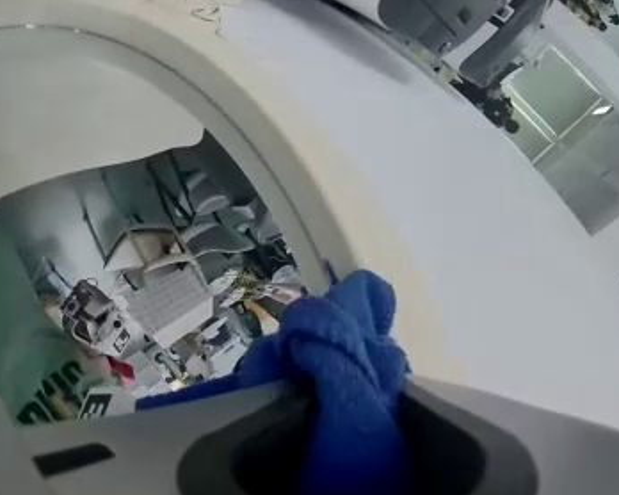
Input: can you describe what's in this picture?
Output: a gripper holds a bunched-up blue cloth by a big pale rounded surface with a round opening, and a cluttered room with chairs and boxes shows through it.
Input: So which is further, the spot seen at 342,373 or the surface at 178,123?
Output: The surface at 178,123
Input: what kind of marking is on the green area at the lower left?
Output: big dark letters
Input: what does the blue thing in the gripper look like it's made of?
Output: soft, fuzzy fabric
